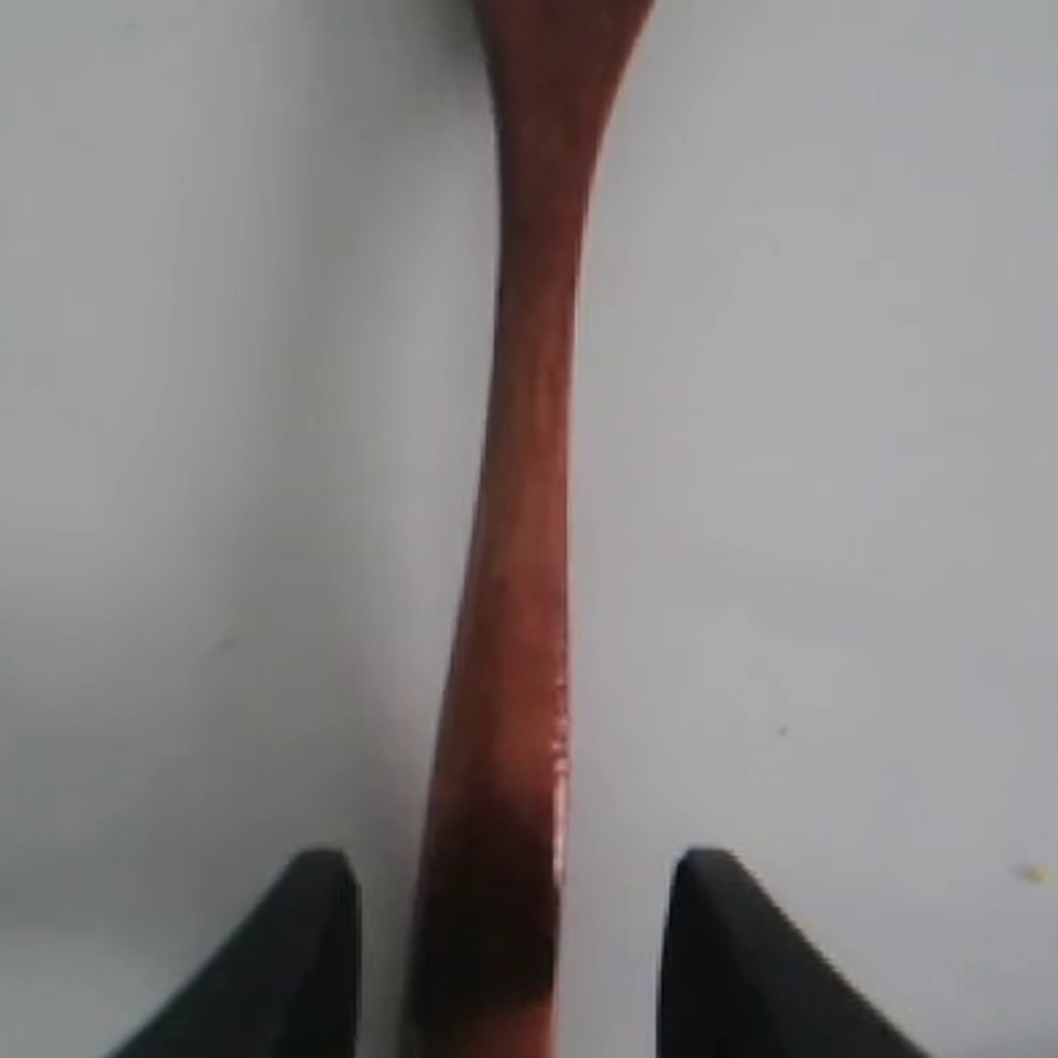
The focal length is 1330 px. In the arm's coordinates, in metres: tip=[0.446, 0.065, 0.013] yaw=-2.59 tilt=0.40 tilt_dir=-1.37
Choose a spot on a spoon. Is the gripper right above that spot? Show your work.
Spoon: pixel (487, 916)
Where the gripper would land: (504, 919)
Offset right in the image ≈ -0.001 m
Offset up in the image ≈ 0.001 m
Image right, in the arm's axes = (cos(yaw), sin(yaw)) = (cos(-2.59), sin(-2.59)) = (-0.852, -0.524)
Image up, in the arm's axes = (-sin(yaw), cos(yaw)) = (0.524, -0.852)
Move = offset right × image right + offset up × image up = -0.001 × (-0.852, -0.524) + 0.001 × (0.524, -0.852) = (0.001, 0.000) m
New position = tip + move = (0.446, 0.065) + (0.001, 0.000) = (0.447, 0.065) m
Length of the move = √(0.001² + 0.000²) = 0.001 m
Lined up (within 0.02 m)? 0.001 < 0.02, so yes
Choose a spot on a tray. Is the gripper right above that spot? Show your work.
Tray: pixel (79, 309)
Where the gripper would land: (504, 919)
Offset right in the image ≈ -0.043 m
Offset up in the image ≈ 0.060 m
Image right, in the arm's axes = (cos(yaw), sin(yaw)) = (cos(-2.59), sin(-2.59)) = (-0.852, -0.524)
Image up, in the arm's axes = (-sin(yaw), cos(yaw)) = (0.524, -0.852)
Move = offset right × image right + offset up × image up = -0.043 × (-0.852, -0.524) + 0.060 × (0.524, -0.852) = (0.068, -0.029) m
New position = tip + move = (0.446, 0.065) + (0.068, -0.029) = (0.514, 0.036) m
Length of the move = √(0.068² + (-0.029)²) = 0.074 m
Lined up (within 0.02 m)? 0.074 ≥ 0.02, so no
